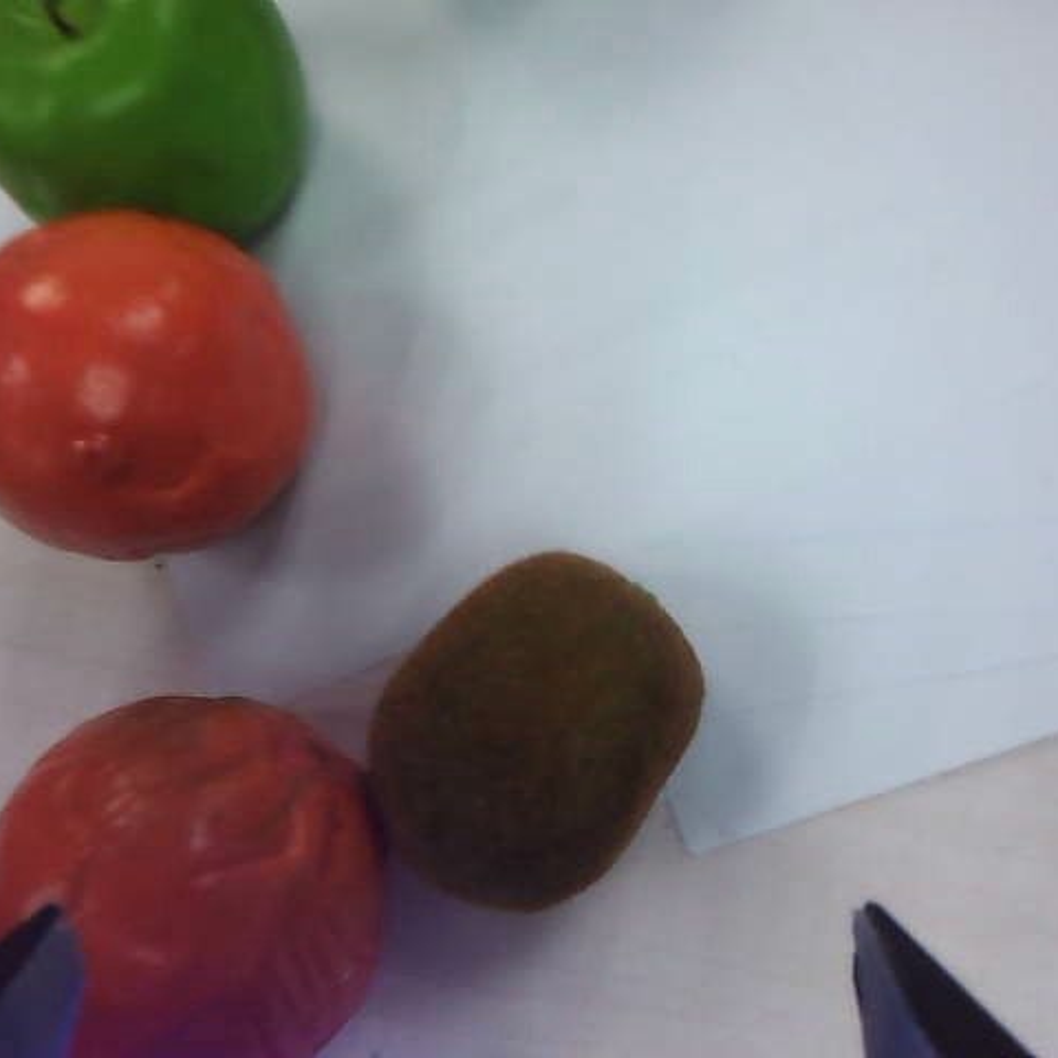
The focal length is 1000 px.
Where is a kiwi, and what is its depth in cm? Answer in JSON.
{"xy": [536, 728], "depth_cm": 18.3}
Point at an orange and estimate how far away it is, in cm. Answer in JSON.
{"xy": [179, 869], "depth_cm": 17.0}
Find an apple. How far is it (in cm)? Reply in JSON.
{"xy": [135, 100], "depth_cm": 21.6}
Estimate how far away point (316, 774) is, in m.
0.190
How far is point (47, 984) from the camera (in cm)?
9.0
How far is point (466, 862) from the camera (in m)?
0.186
